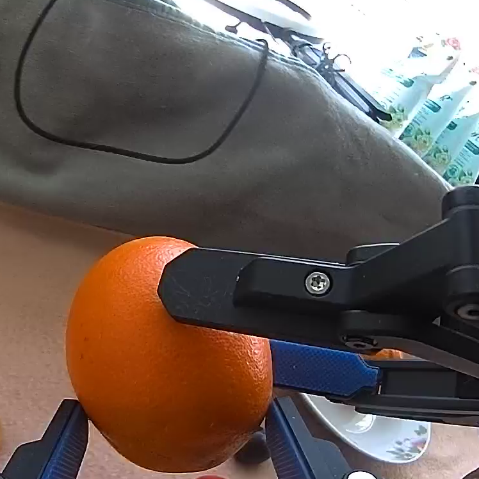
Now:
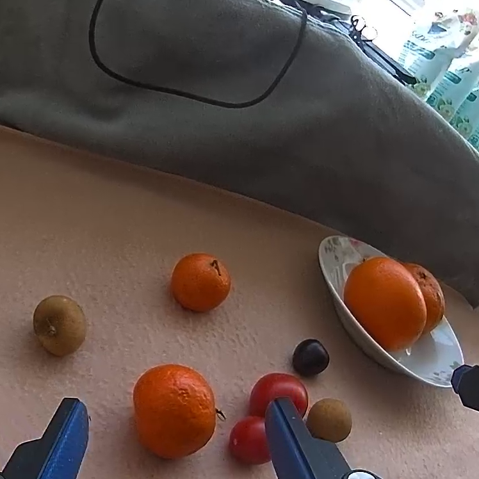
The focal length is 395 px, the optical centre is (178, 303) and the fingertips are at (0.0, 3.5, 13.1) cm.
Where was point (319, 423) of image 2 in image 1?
out of view
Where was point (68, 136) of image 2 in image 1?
[3, 192]
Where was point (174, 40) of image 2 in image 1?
[113, 84]
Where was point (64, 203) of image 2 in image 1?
out of view
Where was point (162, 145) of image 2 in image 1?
[101, 204]
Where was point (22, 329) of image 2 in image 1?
out of view
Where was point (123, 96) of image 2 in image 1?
[58, 149]
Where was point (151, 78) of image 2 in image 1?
[85, 131]
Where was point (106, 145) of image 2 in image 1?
[42, 203]
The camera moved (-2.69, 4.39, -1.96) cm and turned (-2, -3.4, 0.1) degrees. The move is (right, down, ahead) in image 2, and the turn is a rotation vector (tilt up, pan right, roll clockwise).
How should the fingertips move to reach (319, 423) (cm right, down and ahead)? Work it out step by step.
In image 1: out of view, so can't triangulate
Estimated depth ≈ 20.5 cm
Right of the camera ≈ 7.9 cm
Down from the camera ≈ 6.7 cm
From the fingertips = (right, down, depth) - fingertips = (7.9, 6.7, 20.5) - (0.0, 3.5, 13.1) = (7.9, 3.2, 7.4) cm
Would the fingertips close on that exact spot? no
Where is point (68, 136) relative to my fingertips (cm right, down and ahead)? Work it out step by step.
In image 1: (3, 192)
Lens distortion: too large to triangulate
Estimated depth ≈ 29.8 cm
Right of the camera ≈ -9.1 cm
Down from the camera ≈ -13.9 cm
From the fingertips = (right, down, depth) - fingertips = (-9.1, -13.9, 29.8) - (0.0, 3.5, 13.1) = (-9.1, -17.4, 16.7) cm
Would the fingertips close on that exact spot? no
